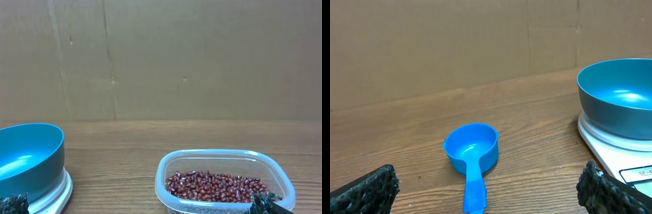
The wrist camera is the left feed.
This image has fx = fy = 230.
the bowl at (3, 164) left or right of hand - left
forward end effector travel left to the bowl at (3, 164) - 25.4 centimeters
